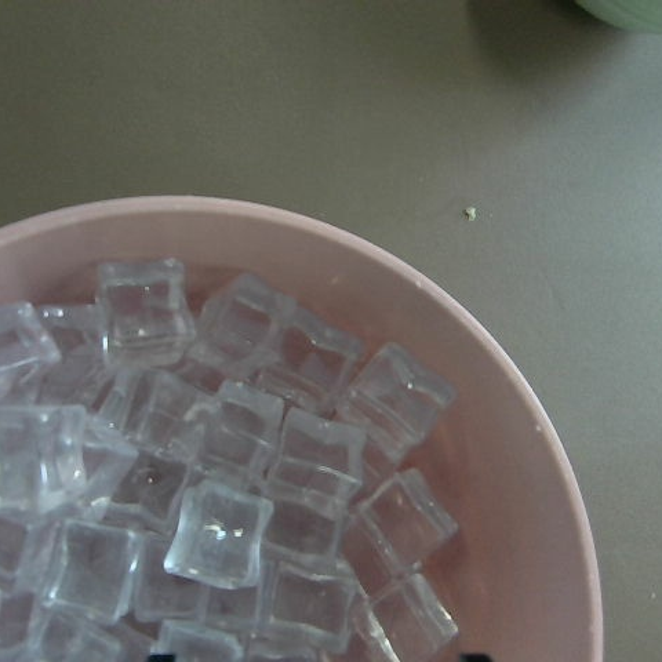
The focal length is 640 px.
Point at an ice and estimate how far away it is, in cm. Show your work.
Location: (215, 545)
Edge pixels: (207, 584), (235, 490)
Apparent span = √((235 − 207)² + (584 − 490)²) = 98 px
Physical span ≈ 2.6 cm
Distance from the camera = focal length × physical span / apparent span = 640 × 2.6 / 98 = 17.0 cm
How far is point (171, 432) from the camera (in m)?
0.181
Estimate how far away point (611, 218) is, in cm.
29.4
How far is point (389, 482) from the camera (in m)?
0.187
